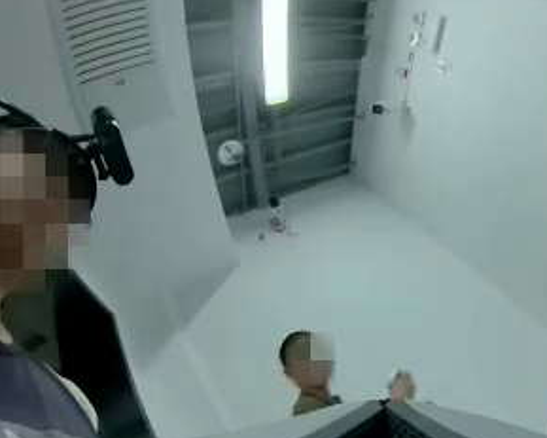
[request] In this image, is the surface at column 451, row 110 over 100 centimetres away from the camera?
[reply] yep
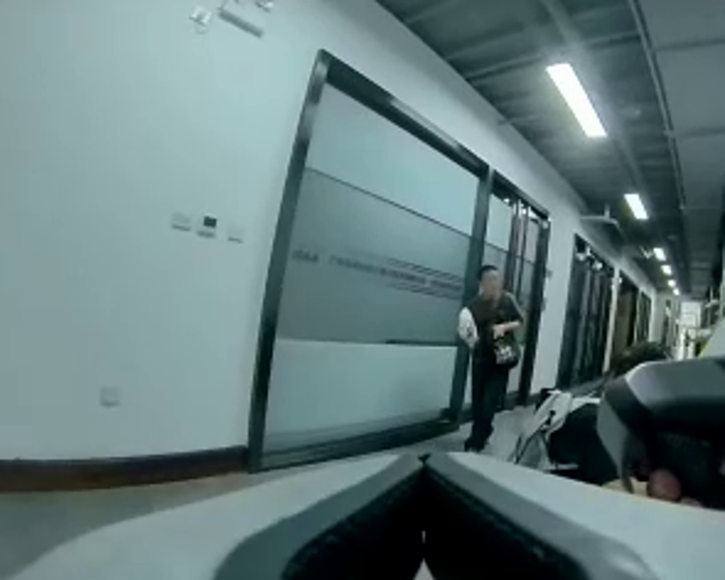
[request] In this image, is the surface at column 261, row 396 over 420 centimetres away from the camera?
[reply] nope
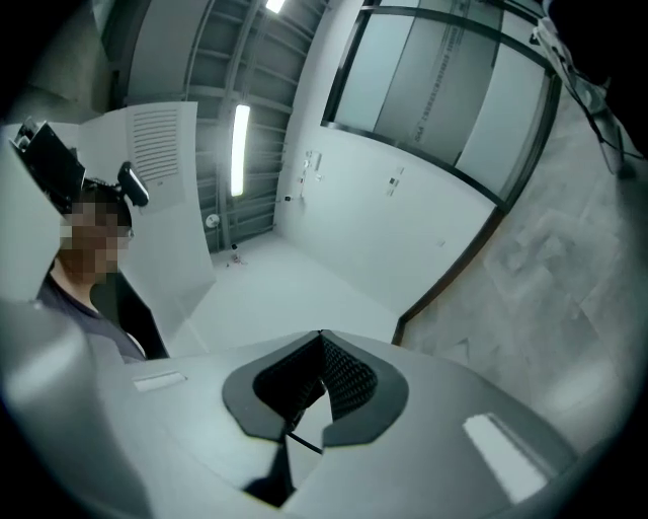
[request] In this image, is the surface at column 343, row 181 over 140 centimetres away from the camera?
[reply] yep
